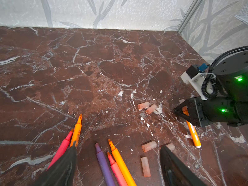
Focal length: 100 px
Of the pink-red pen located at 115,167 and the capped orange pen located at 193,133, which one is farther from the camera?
The capped orange pen.
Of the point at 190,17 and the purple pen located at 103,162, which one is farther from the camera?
The point at 190,17.
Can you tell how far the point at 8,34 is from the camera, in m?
Approx. 0.357 meters.
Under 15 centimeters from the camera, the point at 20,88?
No.
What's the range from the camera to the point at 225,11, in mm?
Approx. 569 millimeters.
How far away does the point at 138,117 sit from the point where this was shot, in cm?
Approx. 31.8 centimeters.
